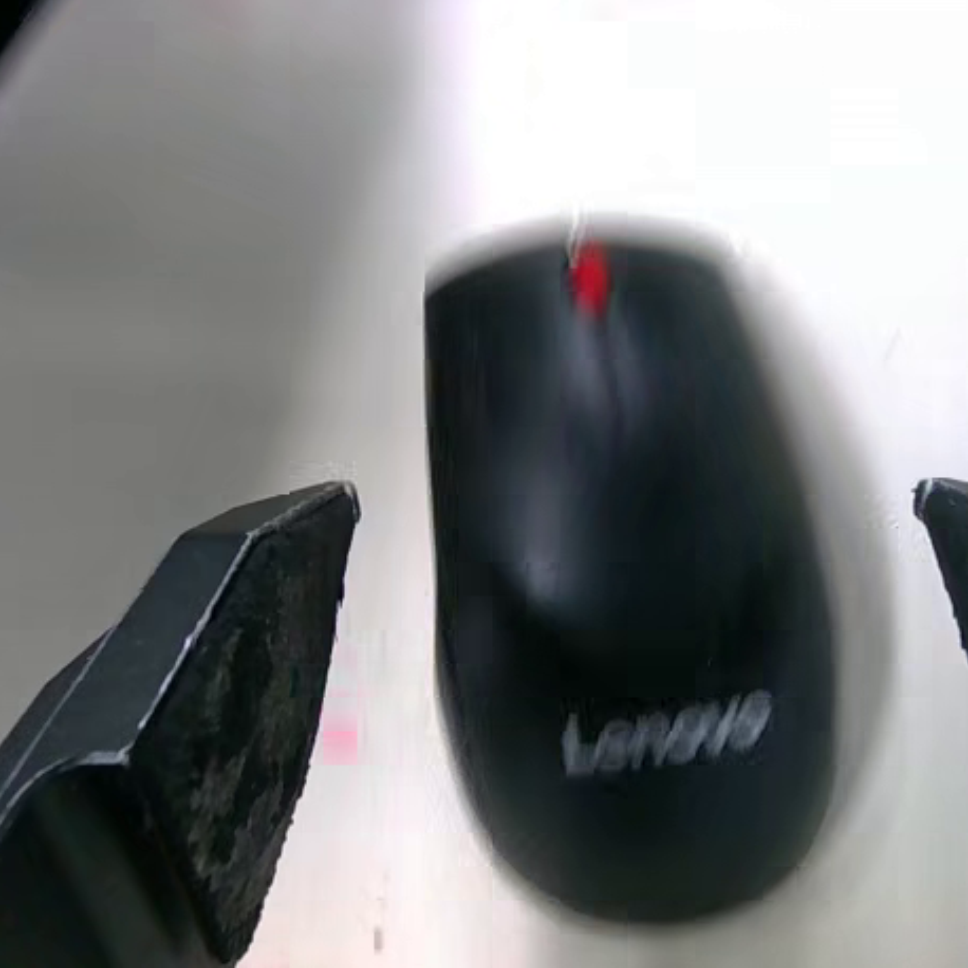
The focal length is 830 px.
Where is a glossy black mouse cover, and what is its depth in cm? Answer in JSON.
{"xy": [624, 736], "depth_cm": 10.8}
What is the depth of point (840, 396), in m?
0.17
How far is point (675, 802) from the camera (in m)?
0.11
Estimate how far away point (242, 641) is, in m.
0.07
